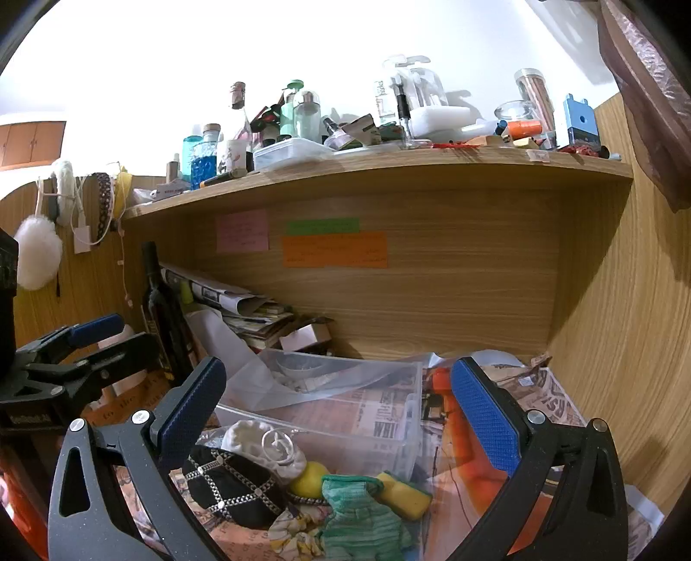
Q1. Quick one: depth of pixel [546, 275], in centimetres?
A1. 36.0 cm

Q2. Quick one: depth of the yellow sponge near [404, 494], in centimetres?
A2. 19.1 cm

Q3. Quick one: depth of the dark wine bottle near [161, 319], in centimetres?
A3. 37.8 cm

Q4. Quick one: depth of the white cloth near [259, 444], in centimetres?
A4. 23.2 cm

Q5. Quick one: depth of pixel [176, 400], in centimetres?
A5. 7.4 cm

